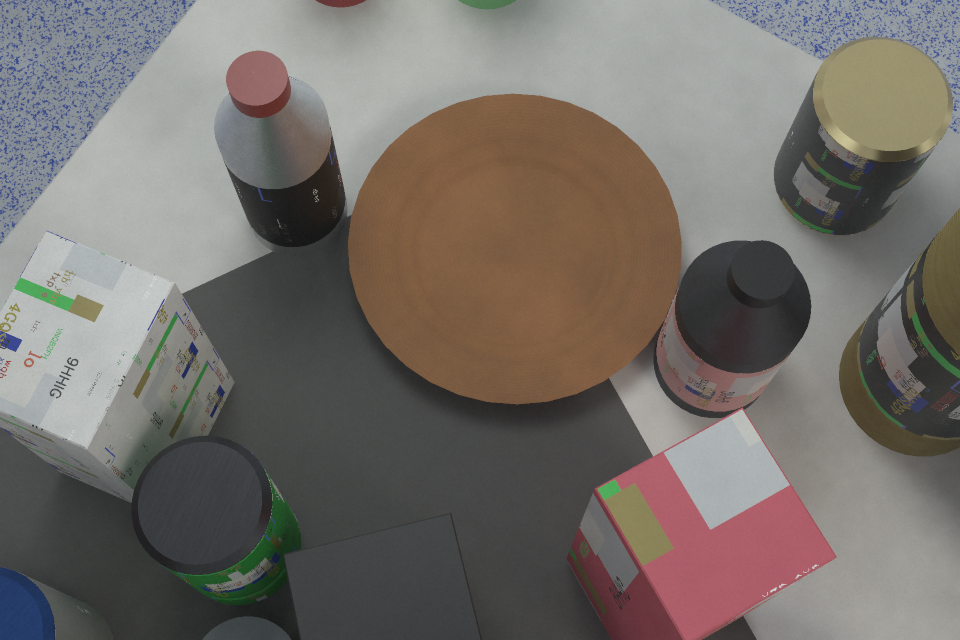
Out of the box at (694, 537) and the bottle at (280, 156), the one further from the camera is the bottle.
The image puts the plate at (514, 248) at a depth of eighty-one centimetres.
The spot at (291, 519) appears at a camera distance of seventy-one centimetres.
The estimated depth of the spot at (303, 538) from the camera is seventy-six centimetres.
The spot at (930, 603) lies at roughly seventy-five centimetres from the camera.
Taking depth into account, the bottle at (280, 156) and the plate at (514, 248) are seventeen centimetres apart.
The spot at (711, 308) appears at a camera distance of sixty-seven centimetres.
